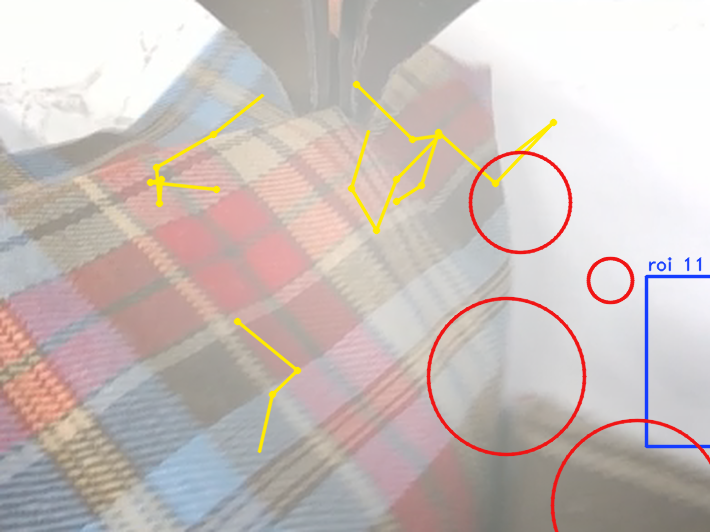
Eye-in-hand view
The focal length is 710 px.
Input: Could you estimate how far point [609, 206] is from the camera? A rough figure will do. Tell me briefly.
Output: Point [609, 206] lies at roughly 15 centimeters from the camera.
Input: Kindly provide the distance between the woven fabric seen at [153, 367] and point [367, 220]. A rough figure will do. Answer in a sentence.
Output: The distance of the woven fabric seen at [153, 367] from point [367, 220] is about 4 centimeters.
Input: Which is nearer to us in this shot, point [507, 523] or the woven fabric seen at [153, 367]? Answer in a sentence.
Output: Depth-wise, of point [507, 523] and the woven fabric seen at [153, 367], the nearer is the woven fabric seen at [153, 367].
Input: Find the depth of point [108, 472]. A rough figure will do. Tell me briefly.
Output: In camera coordinates, point [108, 472] has a depth of 8 centimeters.
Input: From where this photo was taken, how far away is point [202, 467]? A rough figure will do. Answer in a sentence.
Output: From where the picture was taken, point [202, 467] is about 9 centimeters away.
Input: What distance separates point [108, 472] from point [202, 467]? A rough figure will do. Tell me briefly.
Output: Point [108, 472] and point [202, 467] sit about 1 centimeter from each other.
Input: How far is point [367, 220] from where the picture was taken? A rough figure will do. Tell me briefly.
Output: The depth of point [367, 220] is 12 centimeters.
